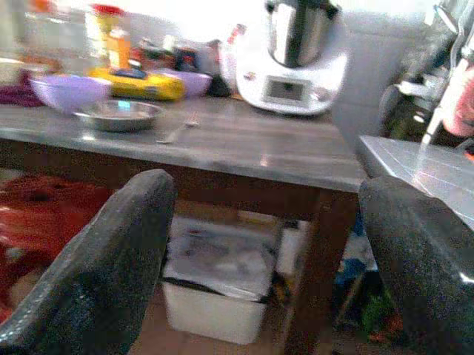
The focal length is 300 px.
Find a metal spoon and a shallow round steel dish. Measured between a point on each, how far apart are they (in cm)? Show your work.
Metal spoon: pixel (191, 122), depth ≈ 62.2 cm
Shallow round steel dish: pixel (130, 111), depth ≈ 61.5 cm
Offset in the image plane ≈ 12.6 cm
Depth offset = 62.2 − 61.5 = 0.7 cm
Total distance = √(offset in the image plane² + depth offset²) = √(12.6² + 0.7²) = 12.6 cm
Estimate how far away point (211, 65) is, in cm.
102.3
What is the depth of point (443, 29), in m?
0.781
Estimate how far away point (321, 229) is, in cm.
47.0
